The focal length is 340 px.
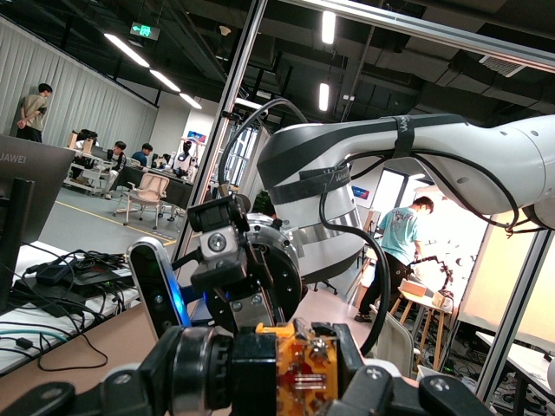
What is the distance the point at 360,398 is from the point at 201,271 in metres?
0.158

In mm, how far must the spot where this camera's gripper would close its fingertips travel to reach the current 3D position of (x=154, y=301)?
91

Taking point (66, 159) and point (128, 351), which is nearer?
point (128, 351)

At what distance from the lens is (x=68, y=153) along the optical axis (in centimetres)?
108.0

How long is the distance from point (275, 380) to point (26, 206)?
3.098 ft

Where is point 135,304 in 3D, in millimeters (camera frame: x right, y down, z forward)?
(-487, 312, 1125)

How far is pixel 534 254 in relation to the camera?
103.1cm

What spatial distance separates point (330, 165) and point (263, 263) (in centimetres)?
17.4

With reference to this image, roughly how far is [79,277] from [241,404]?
3.536ft

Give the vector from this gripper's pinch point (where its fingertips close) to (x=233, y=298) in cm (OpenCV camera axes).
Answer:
(-2.6, 0.5, 9.8)

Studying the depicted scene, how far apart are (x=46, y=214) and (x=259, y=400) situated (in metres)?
1.217

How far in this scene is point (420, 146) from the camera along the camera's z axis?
0.412 meters

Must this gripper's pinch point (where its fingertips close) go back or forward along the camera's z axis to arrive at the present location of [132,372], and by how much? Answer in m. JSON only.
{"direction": "back", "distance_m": 0.049}

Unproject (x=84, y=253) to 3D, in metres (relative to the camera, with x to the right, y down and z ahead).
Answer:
(-0.679, 0.144, 1.158)

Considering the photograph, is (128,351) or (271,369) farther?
(128,351)

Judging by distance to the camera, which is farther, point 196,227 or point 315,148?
point 315,148

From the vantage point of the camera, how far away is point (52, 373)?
67.2 centimetres

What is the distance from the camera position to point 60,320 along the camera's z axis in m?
0.863

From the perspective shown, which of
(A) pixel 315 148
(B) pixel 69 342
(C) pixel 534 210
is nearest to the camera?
(A) pixel 315 148

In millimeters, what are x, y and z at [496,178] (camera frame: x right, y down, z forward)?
(264, -41, 408)

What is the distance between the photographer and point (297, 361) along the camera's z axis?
13.1 cm

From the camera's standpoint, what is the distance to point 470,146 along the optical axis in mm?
412

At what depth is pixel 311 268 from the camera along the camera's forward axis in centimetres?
40.9

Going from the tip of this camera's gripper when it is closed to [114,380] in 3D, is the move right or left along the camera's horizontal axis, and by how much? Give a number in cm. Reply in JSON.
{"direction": "left", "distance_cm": 4.4}

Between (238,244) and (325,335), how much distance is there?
0.122 m

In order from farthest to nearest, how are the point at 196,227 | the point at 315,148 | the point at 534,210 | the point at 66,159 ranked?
the point at 66,159 > the point at 534,210 > the point at 315,148 > the point at 196,227

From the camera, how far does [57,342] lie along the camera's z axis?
769mm
